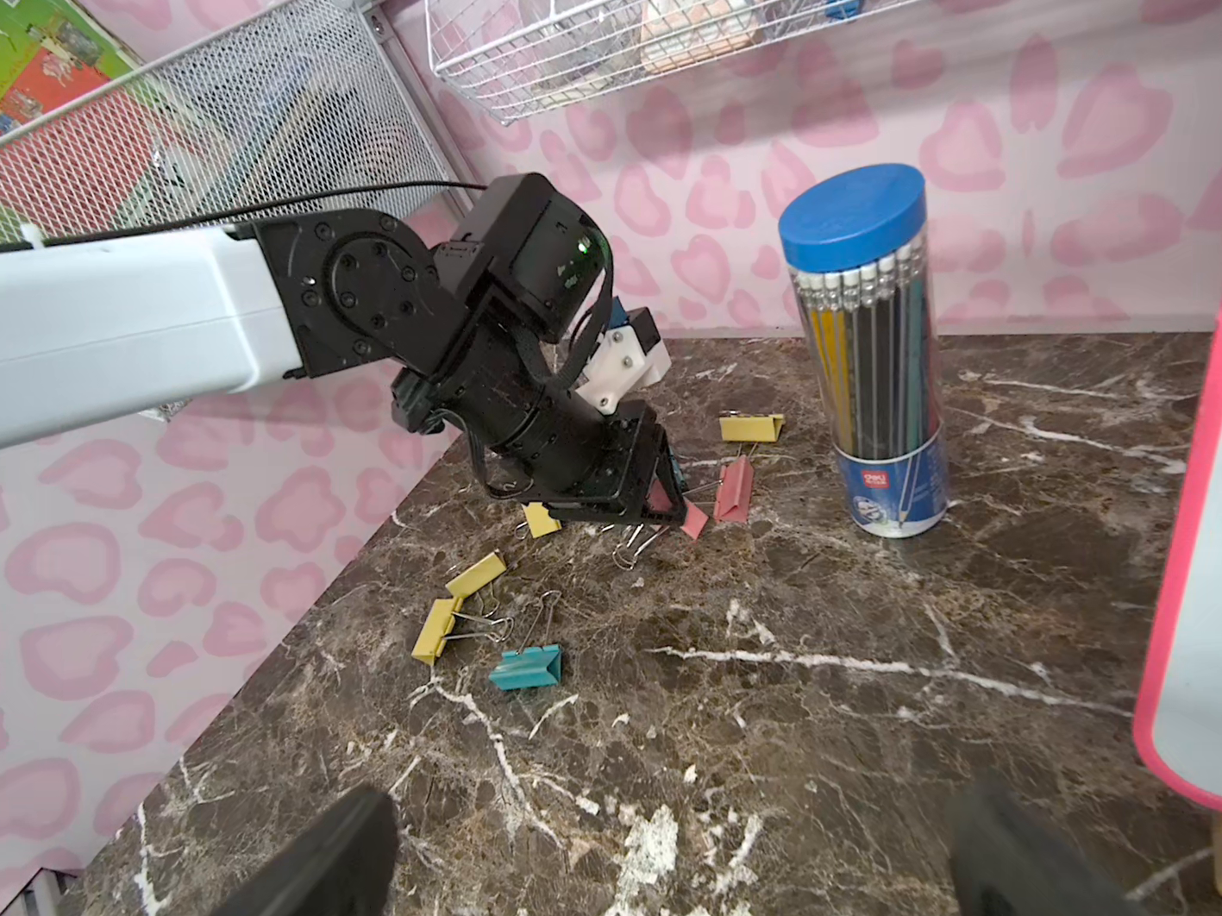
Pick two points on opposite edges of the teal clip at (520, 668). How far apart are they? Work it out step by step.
Real size ≈ 5.1 cm
Edges: (492, 671), (560, 664)
Size in pixels = √((560 - 492)² + (671 - 664)²) = 68 px
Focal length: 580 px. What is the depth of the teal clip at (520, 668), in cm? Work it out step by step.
Depth = focal length × real size / size in pixels = 580 × 5.1 / 68 = 43.5 cm
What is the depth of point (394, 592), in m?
0.572
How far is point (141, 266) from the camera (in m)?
0.197
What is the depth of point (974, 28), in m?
0.383
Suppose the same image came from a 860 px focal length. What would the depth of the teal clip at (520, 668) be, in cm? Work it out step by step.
Depth = focal length × real size / size in pixels = 860 × 5.1 / 68 = 64.5 cm
